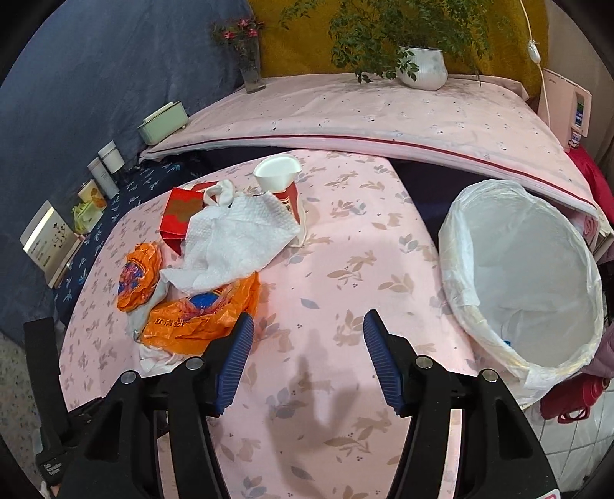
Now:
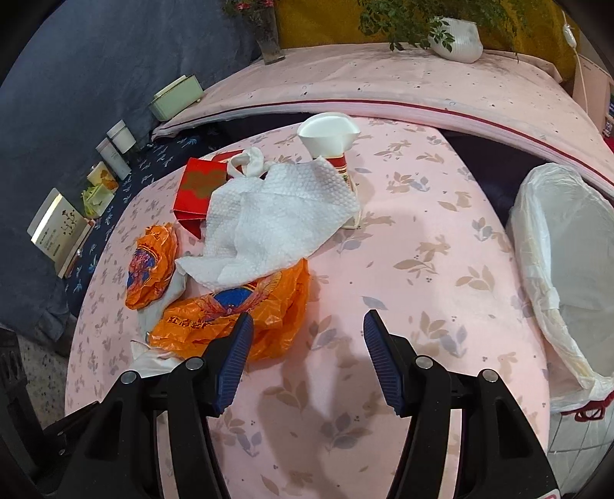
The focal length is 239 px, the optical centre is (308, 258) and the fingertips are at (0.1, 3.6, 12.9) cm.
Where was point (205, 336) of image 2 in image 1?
[183, 333]
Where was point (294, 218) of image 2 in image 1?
[251, 239]
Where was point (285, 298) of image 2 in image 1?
[241, 302]
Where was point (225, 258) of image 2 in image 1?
[199, 270]
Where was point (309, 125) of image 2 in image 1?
[263, 166]
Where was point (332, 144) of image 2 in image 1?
[277, 182]
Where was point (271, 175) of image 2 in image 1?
[235, 205]
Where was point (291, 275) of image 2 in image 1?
[247, 284]
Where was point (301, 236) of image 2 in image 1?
[255, 252]
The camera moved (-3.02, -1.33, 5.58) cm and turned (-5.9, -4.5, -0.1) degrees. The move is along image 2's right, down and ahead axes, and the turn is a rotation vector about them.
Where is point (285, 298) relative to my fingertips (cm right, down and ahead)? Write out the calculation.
Match in image 1: (241, 302)
Lens distortion: too large to triangulate
Depth by eye: about 17.4 cm
Right of the camera = (x - centre x) * depth / focal length = (285 - 308) * 17.4 / 239 = -1.7 cm
Down from the camera = (y - centre y) * depth / focal length = (298 - 258) * 17.4 / 239 = 2.9 cm
Offset = (right, down, depth) - fingertips = (-1.7, 2.9, 17.4) - (0.1, 3.6, 12.9) = (-1.8, -0.7, 4.5) cm
Would the fingertips close on that exact spot? no
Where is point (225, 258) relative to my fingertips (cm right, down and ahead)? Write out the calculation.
Match in image 1: (199, 270)
Lens distortion: too large to triangulate
Depth by eye: about 21.3 cm
Right of the camera: about -7.8 cm
Down from the camera: about 0.1 cm
Offset = (right, down, depth) - fingertips = (-7.8, 0.1, 21.3) - (0.1, 3.6, 12.9) = (-7.9, -3.5, 8.4) cm
Would the fingertips close on that exact spot? no
